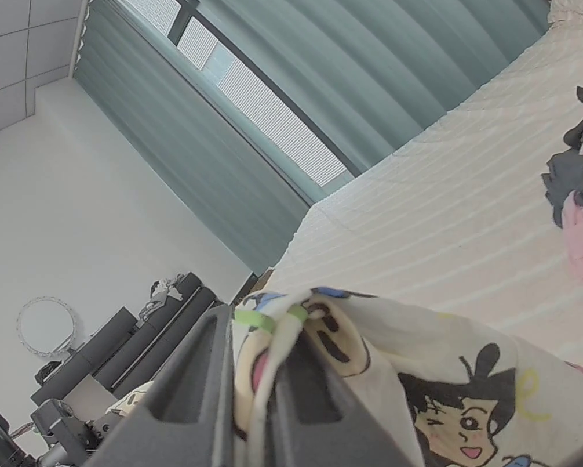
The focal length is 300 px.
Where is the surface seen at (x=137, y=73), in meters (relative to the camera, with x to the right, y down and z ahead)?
(-1.265, -1.284, 2.019)

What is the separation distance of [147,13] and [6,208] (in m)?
2.163

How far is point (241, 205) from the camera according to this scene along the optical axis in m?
2.509

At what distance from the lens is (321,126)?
70.70 inches

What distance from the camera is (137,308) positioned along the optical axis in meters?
2.522

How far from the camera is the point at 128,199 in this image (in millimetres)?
2482

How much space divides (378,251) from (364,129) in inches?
40.64

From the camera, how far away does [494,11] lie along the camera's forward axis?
1.033 m

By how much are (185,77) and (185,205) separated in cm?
131.1

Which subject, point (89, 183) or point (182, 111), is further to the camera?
point (89, 183)

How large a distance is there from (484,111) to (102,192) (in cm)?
301.2

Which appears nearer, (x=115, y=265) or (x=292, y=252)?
(x=292, y=252)

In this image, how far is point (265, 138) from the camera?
6.551ft

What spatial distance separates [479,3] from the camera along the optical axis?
103.3cm

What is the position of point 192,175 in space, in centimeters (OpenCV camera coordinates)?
(-87.6, -49.2, 252.6)

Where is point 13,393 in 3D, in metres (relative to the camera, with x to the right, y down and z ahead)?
(-2.023, 1.412, 1.676)

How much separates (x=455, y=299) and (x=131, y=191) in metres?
2.682

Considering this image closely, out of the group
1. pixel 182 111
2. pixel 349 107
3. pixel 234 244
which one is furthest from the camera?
pixel 234 244

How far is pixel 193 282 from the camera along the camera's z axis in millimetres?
2641

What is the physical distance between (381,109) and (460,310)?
1.337 meters

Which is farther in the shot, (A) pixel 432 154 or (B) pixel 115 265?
(B) pixel 115 265

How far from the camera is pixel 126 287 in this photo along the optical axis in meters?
2.503

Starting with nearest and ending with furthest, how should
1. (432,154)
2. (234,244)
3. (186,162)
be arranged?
(432,154) < (186,162) < (234,244)
